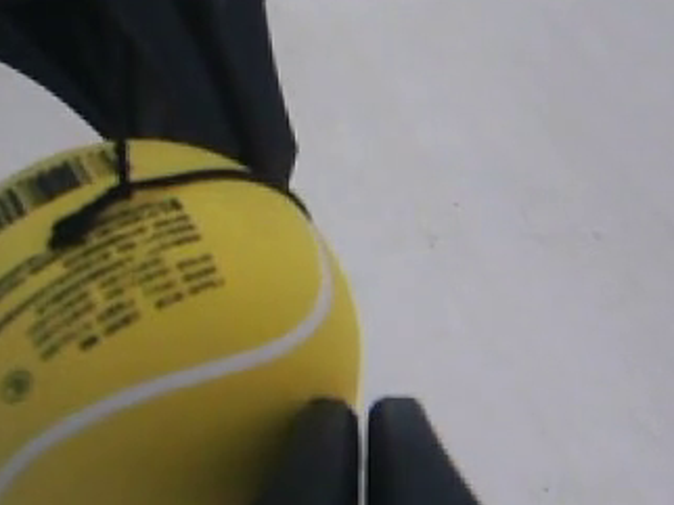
Q: At what distance from the camera does point (612, 210) appear in centimetres?
A: 40.9 centimeters
Q: More than 5 centimeters between the camera and point (126, 183)?
A: yep
Q: Is the distance from the camera to point (419, 170) smaller than the distance from the camera to point (509, 348)?
A: nope
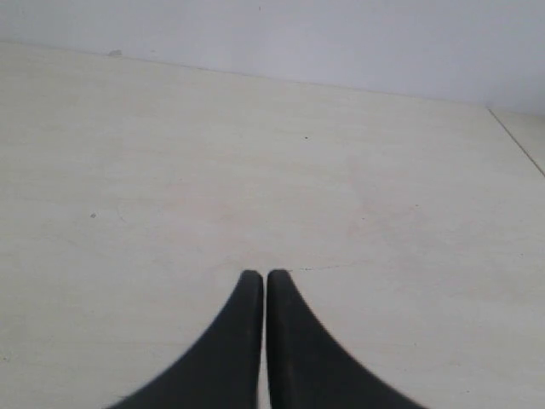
Q: At what distance from the camera does point (324, 320) appear in centimetres?
A: 31.1 centimeters
Q: More than 80 centimeters between the camera and point (232, 32)?
A: nope
Q: Is the distance from the camera to point (530, 354) smaller than the distance from the camera to point (63, 13)?
A: yep
